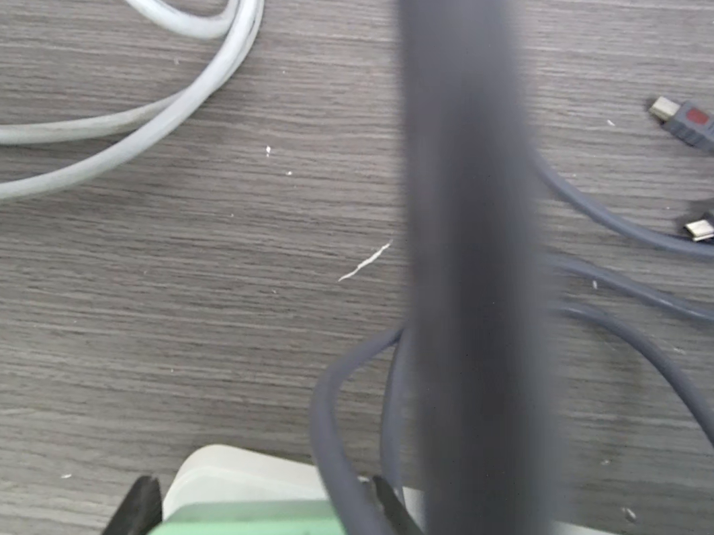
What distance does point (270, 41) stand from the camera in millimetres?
179

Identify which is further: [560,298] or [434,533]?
[560,298]

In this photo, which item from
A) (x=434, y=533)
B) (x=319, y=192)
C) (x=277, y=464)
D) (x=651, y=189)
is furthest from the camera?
(x=651, y=189)

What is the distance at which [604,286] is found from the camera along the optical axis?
0.182 metres

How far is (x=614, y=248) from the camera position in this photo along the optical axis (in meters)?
0.186

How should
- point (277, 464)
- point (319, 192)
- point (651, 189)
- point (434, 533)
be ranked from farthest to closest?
point (651, 189) > point (319, 192) > point (277, 464) > point (434, 533)

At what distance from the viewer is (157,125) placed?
14.8 centimetres

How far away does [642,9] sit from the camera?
0.209m

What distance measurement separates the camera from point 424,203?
0.178 m

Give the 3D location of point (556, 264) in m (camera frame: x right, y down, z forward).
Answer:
(0.069, -0.002, 0.181)

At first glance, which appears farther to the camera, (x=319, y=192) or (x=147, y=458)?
(x=319, y=192)

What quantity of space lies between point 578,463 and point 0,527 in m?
0.190

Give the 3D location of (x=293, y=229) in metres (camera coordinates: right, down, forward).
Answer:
(-0.025, -0.013, 0.166)

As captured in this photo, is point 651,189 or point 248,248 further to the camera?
point 651,189

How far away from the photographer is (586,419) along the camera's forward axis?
6.74 inches

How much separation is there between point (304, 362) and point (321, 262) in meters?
0.034

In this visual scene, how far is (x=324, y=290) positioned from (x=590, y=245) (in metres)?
0.098

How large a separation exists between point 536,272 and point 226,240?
11.3 cm

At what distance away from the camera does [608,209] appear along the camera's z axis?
7.43 inches

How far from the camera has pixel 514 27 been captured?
0.198 metres

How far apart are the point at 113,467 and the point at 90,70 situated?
5.55 inches

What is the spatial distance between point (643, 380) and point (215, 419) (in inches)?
5.73

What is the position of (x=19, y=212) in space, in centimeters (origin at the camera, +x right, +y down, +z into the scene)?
(-12.8, -1.9, 14.9)
